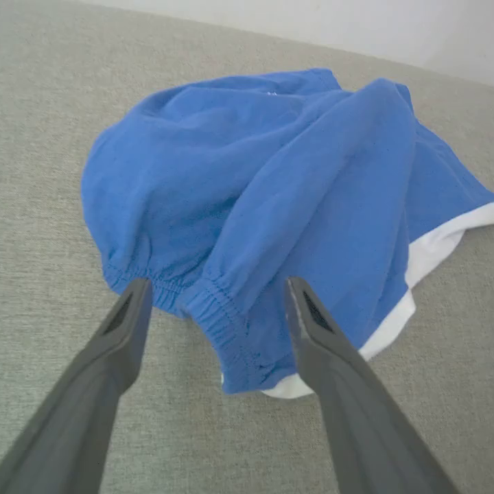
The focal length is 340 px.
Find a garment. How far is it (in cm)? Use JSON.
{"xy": [268, 177], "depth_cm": 17.5}
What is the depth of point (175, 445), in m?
0.166
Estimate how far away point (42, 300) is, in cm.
17.9
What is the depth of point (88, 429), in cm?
6.2
